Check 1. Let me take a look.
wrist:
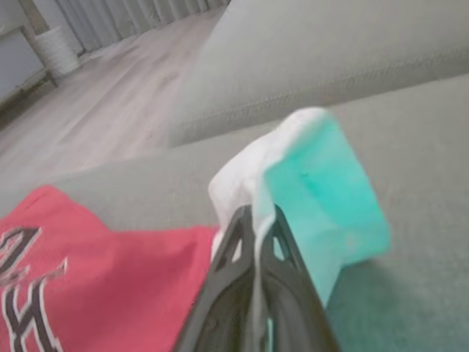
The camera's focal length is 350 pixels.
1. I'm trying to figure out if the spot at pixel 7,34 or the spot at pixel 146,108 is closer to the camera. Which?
The spot at pixel 146,108.
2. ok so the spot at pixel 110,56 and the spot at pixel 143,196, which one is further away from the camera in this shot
The spot at pixel 110,56.
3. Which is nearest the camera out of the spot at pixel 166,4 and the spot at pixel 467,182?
The spot at pixel 467,182.
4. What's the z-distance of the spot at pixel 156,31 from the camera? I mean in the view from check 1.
Approx. 3.36 meters.
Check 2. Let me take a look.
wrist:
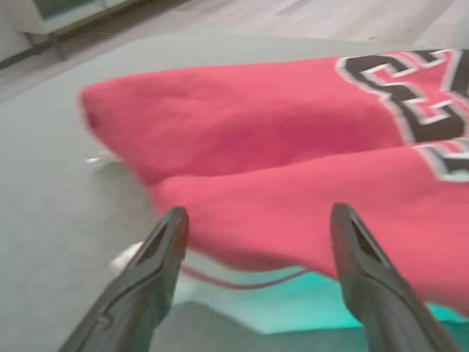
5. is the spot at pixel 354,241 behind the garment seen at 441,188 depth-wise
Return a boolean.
False
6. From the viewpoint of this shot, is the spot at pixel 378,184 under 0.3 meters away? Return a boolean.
True
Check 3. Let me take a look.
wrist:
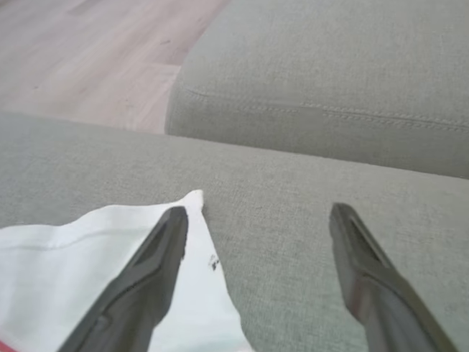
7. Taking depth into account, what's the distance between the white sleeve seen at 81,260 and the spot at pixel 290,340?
Approx. 0.12 meters.
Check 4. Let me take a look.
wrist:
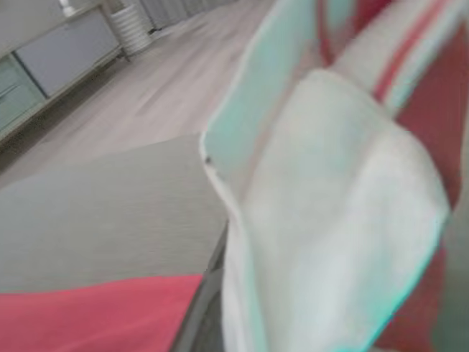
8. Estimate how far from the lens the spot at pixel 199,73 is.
Approx. 1.97 meters.
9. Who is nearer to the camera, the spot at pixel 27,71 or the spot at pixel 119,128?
The spot at pixel 119,128.
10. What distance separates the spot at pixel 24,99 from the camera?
Approx. 2.12 meters.
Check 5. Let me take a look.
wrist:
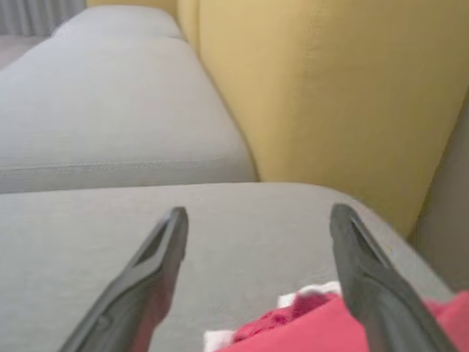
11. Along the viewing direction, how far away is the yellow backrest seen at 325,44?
Approx. 0.48 meters.
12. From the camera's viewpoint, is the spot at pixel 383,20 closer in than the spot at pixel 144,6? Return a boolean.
True
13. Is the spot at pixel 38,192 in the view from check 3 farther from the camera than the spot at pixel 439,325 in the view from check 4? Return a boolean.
True
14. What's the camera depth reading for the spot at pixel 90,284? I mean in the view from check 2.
Approx. 0.19 meters.
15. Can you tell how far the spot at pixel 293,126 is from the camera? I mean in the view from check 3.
Approx. 0.40 meters.
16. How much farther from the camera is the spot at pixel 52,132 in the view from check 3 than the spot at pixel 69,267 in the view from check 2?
0.13 meters.
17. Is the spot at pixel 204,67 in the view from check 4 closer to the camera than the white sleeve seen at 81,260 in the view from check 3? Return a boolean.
False
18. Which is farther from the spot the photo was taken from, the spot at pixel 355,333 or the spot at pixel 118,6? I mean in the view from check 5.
The spot at pixel 118,6.
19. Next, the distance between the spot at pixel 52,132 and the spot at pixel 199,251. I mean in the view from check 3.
Approx. 0.21 meters.
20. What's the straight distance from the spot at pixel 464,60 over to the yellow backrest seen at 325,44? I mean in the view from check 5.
Approx. 0.22 meters.
